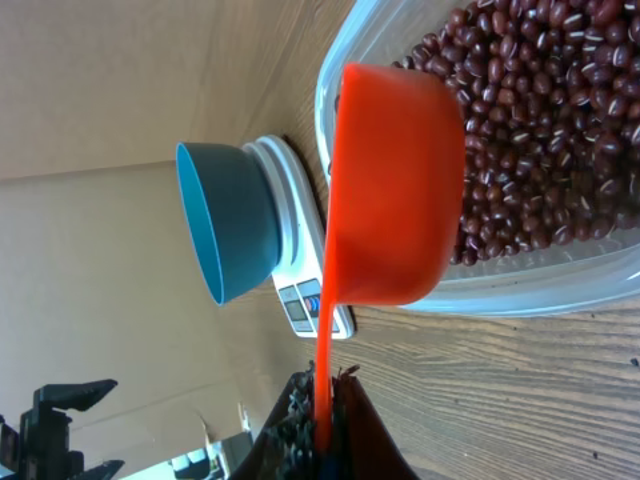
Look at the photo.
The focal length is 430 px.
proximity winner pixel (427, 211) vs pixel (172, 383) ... Pixel (427, 211).
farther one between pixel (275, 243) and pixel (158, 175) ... Pixel (158, 175).
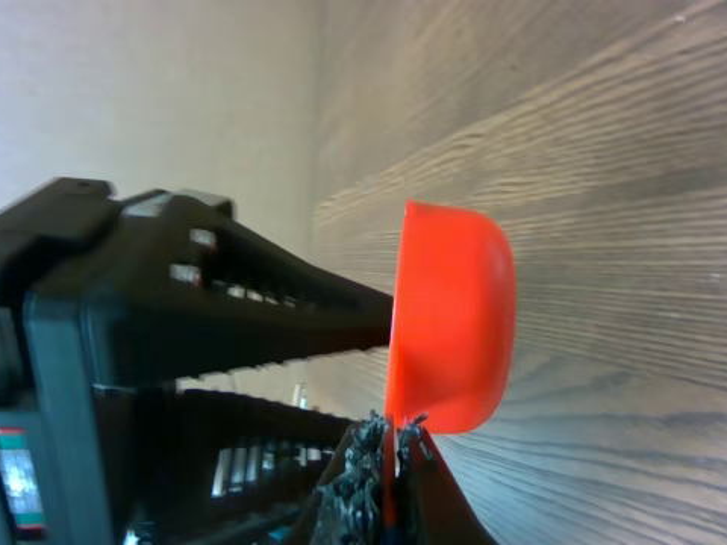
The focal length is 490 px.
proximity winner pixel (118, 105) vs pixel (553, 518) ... Pixel (553, 518).
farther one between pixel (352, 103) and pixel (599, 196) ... Pixel (352, 103).
